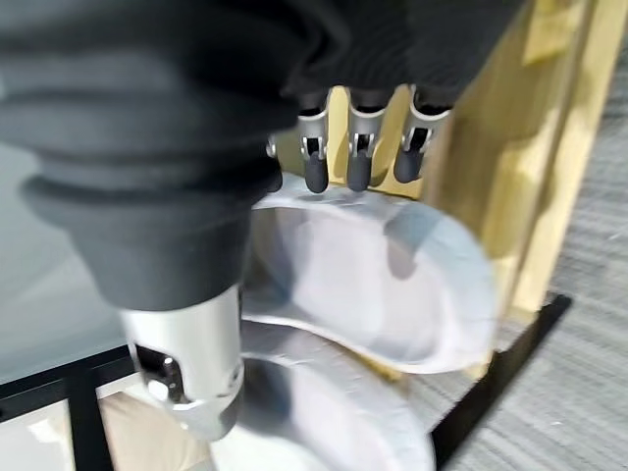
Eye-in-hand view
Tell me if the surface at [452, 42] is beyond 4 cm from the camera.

Yes

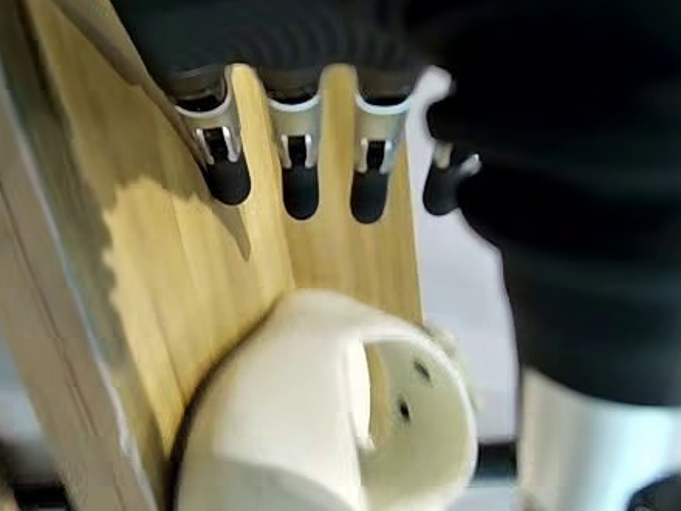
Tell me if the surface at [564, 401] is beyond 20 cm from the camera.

No

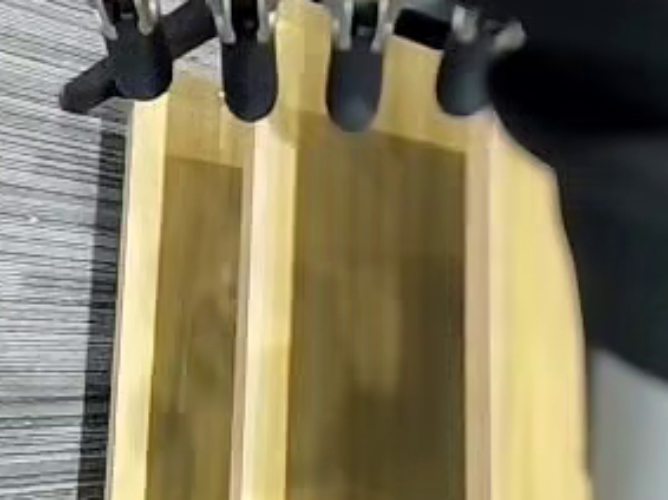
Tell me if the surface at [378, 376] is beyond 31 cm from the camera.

Yes

